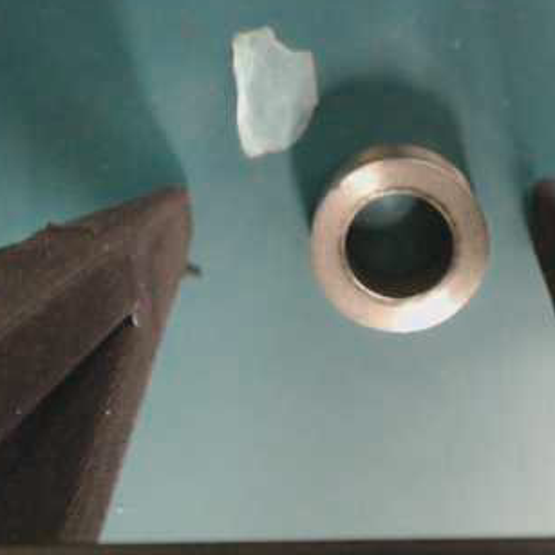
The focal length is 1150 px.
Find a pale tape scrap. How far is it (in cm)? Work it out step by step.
Pixel: (275, 91)
Edge pixels: (271, 29), (280, 151)
Apparent size = sqrt((280 - 271)^2 + (151 - 29)^2) = 122 px
Physical size ≈ 1.6 cm
Depth = focal length * physical size / apparent size = 1150 * 1.6 / 122 = 15.1 cm
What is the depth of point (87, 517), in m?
0.121
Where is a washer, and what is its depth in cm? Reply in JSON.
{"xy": [396, 237], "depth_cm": 15.1}
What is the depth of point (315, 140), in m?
0.146
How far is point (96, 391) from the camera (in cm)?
12.8
